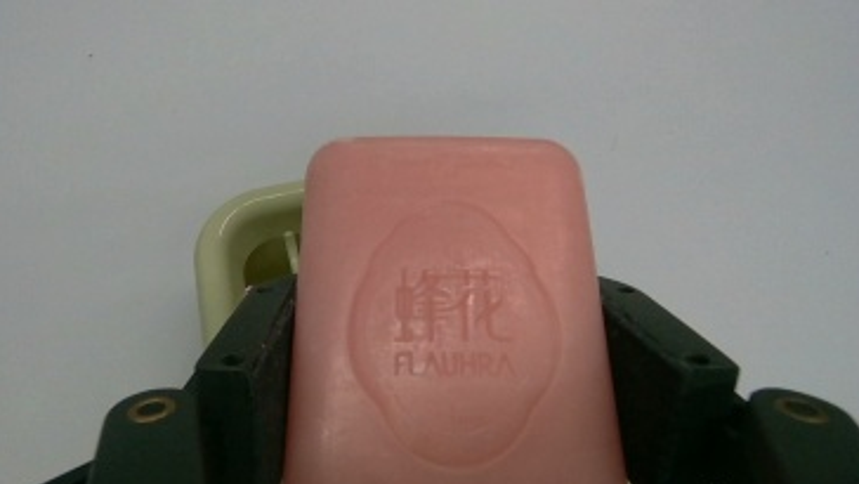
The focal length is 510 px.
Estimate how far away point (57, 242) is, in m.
0.168
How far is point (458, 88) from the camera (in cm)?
20.4
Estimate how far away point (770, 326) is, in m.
0.159
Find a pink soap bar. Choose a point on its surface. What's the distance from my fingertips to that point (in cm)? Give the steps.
Where the fingertips would meet: pixel (431, 312), depth ≈ 11.2 cm
Pink soap bar: pixel (456, 466), depth ≈ 6.4 cm
Forward = object depth - fingertip depth = 6.4 - 11.2 = -4.8 cm
Right of the fingertips ≈ -0.1 cm
Down from the fingertips ≈ 1.6 cm
Straight-line distance = √(forward² + right² + down²) = √((-4.8)² + (-0.1)² + 1.6²) = 5.1 cm
